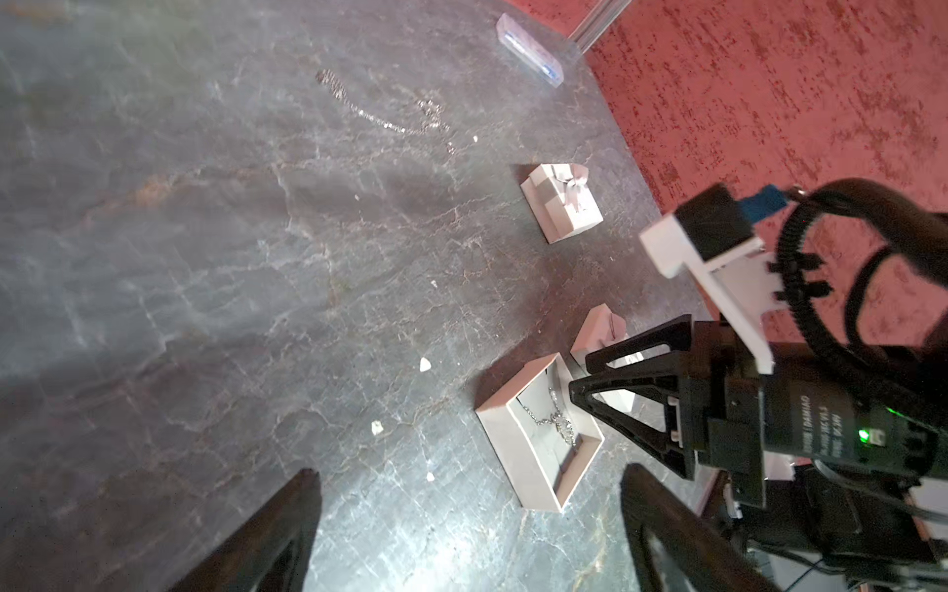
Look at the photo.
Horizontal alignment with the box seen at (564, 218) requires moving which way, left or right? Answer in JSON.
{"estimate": "right"}
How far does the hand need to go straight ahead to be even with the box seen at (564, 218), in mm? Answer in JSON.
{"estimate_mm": 281}
